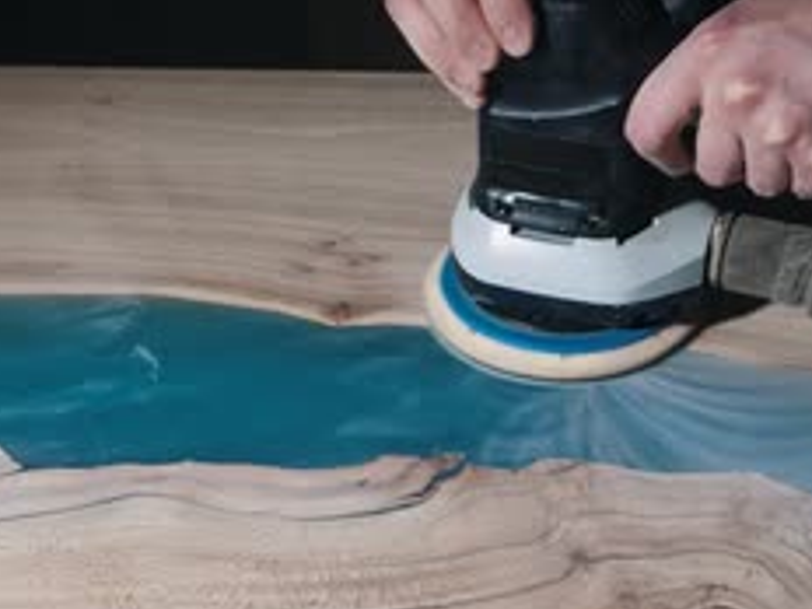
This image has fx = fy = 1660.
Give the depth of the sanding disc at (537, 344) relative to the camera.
The camera sees the sanding disc at (537, 344) at a depth of 92.0 centimeters.
